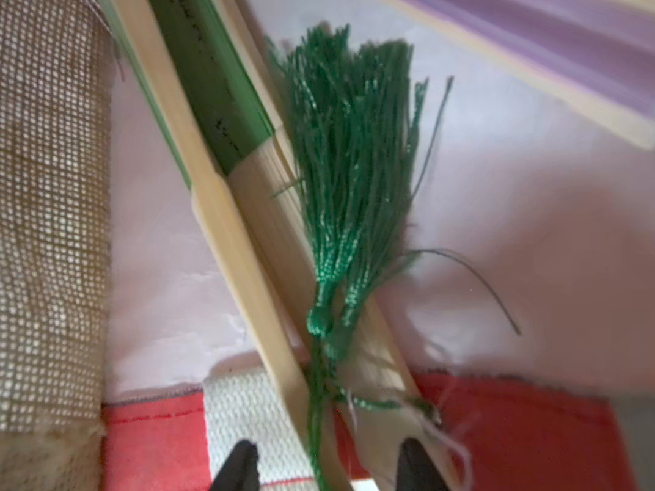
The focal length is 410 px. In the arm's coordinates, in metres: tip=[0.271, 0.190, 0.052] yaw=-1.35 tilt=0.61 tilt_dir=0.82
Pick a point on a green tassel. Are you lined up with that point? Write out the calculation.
Green tassel: pixel (351, 110)
Spot straight below the gripper: (360, 412)
Error right in the image ≈ -0.003 m
Error up in the image ≈ 0.082 m
Image right, in the arm's axes = (cos(yaw), sin(yaw)) = (cos(-1.35), sin(-1.35)) = (0.219, -0.976)
Image up, in the arm's axes = (-sin(yaw), cos(yaw)) = (0.976, 0.219)
Move = error right * image right + error up * image up = -0.003 * (0.219, -0.976) + 0.082 * (0.976, 0.219) = (0.079, 0.021) m
New position = tip + move = (0.271, 0.190) + (0.079, 0.021) = (0.350, 0.211) m
Length of the move = sqrt(0.079^2 + 0.021^2) = 0.082 m
Lined up (within 0.02 m)? 0.082 >= 0.02, so no
